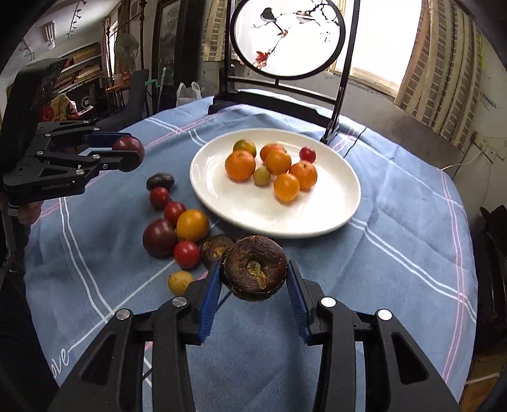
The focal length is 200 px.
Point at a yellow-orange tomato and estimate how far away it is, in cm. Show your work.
Location: (192, 225)
Edges: (176, 223), (209, 228)
Apparent size = √((209 − 176)² + (228 − 223)²) = 33 px
Actual size ≈ 3.6 cm
Distance = focal length × actual size / apparent size = 200 × 3.6 / 33 = 21.8 cm
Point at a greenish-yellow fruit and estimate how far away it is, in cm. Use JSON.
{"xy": [244, 146], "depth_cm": 29.8}
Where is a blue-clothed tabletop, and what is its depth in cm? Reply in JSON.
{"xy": [396, 269], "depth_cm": 20.5}
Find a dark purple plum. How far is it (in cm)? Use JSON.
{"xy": [159, 238], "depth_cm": 18.3}
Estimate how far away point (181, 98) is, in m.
1.097
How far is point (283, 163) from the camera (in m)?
0.268
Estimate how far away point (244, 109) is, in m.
0.522
